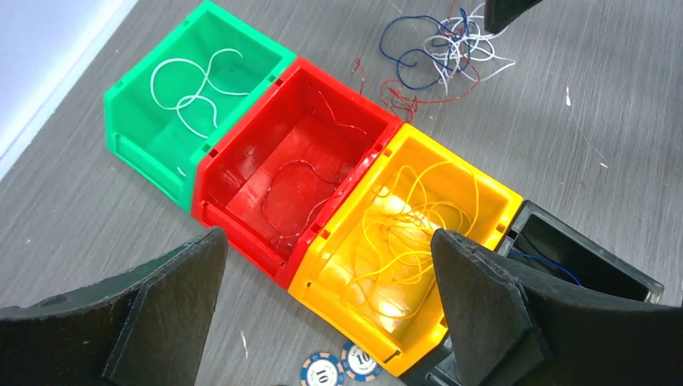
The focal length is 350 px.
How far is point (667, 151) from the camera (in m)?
0.384
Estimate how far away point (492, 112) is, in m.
0.402
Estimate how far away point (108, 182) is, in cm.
38.2
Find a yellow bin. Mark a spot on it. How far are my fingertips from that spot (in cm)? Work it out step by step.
Where the fingertips would meet: at (333, 236), depth ~ 14.9 cm
Yellow bin: at (363, 281), depth ~ 34.4 cm
Forward = object depth - fingertip depth = 34.4 - 14.9 = 19.5 cm
Right of the fingertips ~ 2.5 cm
Down from the fingertips ~ 6.9 cm
Straight-line distance = sqrt(forward**2 + right**2 + down**2) = sqrt(19.5**2 + 2.5**2 + 6.9**2) = 20.8 cm
